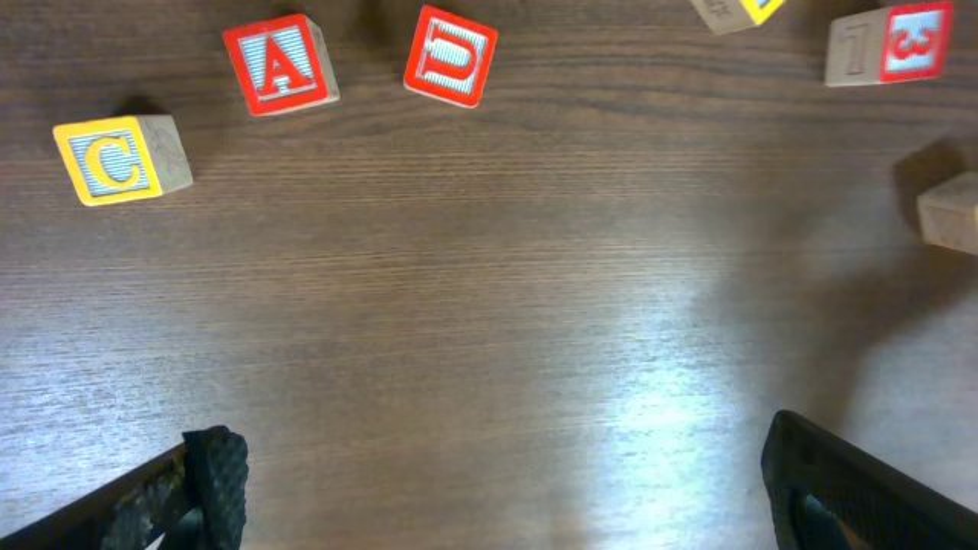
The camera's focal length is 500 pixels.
(1) What vertical correction in the tool frame aligns the tool tip with the cube at <453, 48>?
Solution: up 2.6 inches
(2) Give me the fingertip distance to the small block at <949, 203>.
Solution: 11.7 inches
(3) How far should I advance the hand so its fingertips are level with the cube at <453, 48>?
Solution: 5.3 inches
(4) Lateral offset, tool tip to the cube at <453, 48>?
Solution: left 0.5 inches
